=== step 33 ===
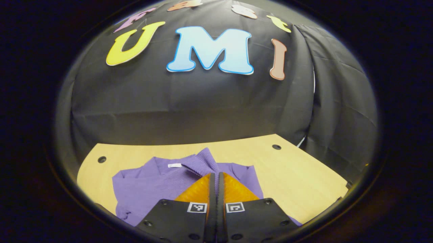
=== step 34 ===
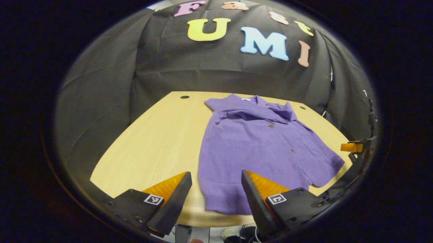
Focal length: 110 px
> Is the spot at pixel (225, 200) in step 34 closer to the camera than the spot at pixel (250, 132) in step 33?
Yes.
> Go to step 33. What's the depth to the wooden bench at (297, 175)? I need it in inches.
12.1 in.
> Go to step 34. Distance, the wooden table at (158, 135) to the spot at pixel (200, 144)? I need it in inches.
5.6 in.
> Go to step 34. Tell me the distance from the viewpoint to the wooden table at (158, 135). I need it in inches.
12.2 in.
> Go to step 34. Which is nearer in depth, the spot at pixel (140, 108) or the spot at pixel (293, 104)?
The spot at pixel (293, 104).
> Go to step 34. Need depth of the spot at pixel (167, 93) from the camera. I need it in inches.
34.2 in.
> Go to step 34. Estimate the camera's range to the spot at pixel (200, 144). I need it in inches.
11.5 in.
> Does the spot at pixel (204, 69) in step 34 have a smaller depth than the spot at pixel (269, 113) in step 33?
No.
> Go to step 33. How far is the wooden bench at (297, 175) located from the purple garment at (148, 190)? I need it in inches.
22.3 in.
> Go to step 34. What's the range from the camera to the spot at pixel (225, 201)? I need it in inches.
5.7 in.
